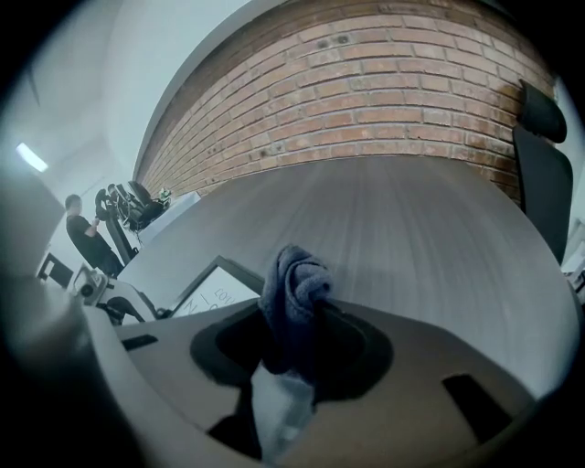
Of the bunched blue-grey cloth @ (292, 284) and the point at (269, 260), which one is farther from the camera? -> The point at (269, 260)
How far is it from the bunched blue-grey cloth @ (292, 284) over to the point at (216, 192)? -> 738mm
Give me the range from the camera to the point at (250, 296). -> 152mm
